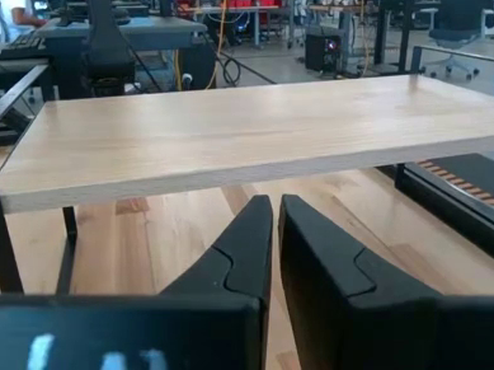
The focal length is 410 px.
From the jaws, how far left or right is the plank at (106, 149) in centimeters? Answer in JSON. Count right as positive.
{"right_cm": -9.8}
How far in front of the end effector tip, along its axis, is the plank at (106, 149) in centimeters? Answer in JSON.
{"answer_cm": 16.7}
